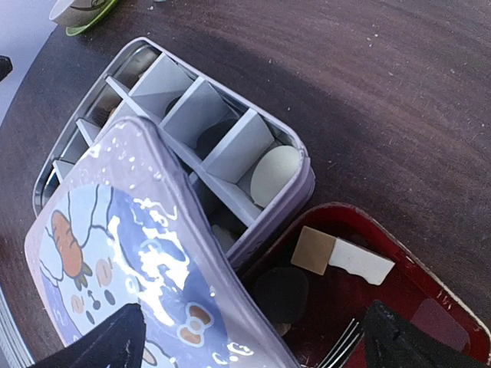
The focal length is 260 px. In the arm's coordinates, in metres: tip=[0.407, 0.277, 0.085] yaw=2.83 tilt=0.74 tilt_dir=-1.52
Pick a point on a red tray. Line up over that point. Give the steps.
Red tray: pixel (340, 295)
Going straight down, the gripper lands at: (255, 319)
Error right in the picture ≈ 0.034 m
Error up in the picture ≈ -0.002 m
Picture right, in the arm's axes = (cos(yaw), sin(yaw)) = (cos(2.83), sin(2.83)) = (-0.952, 0.307)
Picture up, in the arm's axes = (-sin(yaw), cos(yaw)) = (-0.307, -0.952)
Move = error right * picture right + error up * picture up = 0.034 * (-0.952, 0.307) + (-0.002) * (-0.307, -0.952) = (-0.032, 0.012) m
Goal = tip + move = (0.407, 0.277) + (-0.032, 0.012) = (0.375, 0.289) m
Length of the move = sqrt((-0.032)^2 + 0.012^2) = 0.034 m
Lined up already (within 0.02 m)? 0.034 >= 0.02, so no
